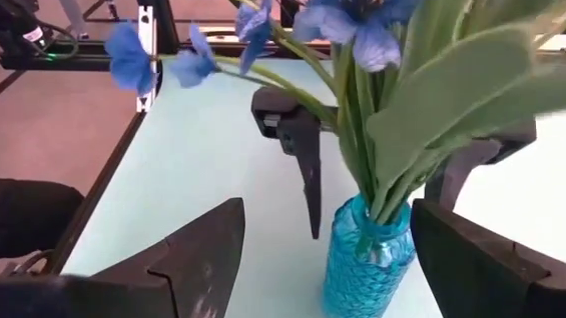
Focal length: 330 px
### What is the direct line distance between the blue vase located at (365, 267) and the point at (138, 55) (inches)?
6.6 in

### For the blue vase located at (365, 267) and the point at (496, 288), how much farther from the camera is the first (inches)?
4.7 in

### I want to know how far the point at (394, 282) is from the camera. Answer in inches.
7.6 in

### how far apart the point at (496, 288) and the point at (394, 282)
Answer in inches.
5.5 in

### How far away does the point at (164, 15) sit from the point where this was shot (inches)?
19.1 in

### Give the depth of the point at (43, 145) relative to the camera. Answer in inches.
65.3 in

